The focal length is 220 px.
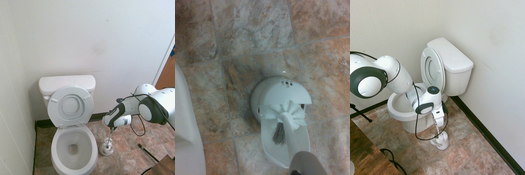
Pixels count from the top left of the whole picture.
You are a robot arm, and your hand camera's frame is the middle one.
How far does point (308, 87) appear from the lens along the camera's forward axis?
55.4 cm

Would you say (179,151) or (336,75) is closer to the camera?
(179,151)

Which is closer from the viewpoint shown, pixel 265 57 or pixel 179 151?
pixel 179 151

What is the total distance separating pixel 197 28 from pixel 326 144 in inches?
16.90

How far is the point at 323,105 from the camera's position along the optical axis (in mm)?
551

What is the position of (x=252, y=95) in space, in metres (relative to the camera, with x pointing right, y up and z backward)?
(-0.025, -0.020, -0.543)

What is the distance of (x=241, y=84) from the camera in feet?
1.814

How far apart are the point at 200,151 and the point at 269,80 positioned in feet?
0.774

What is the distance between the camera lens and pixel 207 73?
553 millimetres

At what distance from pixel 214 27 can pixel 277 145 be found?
0.333 meters

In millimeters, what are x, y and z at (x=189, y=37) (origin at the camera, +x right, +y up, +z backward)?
(-184, 128, -556)

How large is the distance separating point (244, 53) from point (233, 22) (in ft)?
0.269

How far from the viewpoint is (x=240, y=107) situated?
0.549 metres

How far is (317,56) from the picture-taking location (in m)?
0.558

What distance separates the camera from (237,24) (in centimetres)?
56.1

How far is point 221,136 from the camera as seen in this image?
21.38 inches

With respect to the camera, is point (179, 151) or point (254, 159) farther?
point (254, 159)
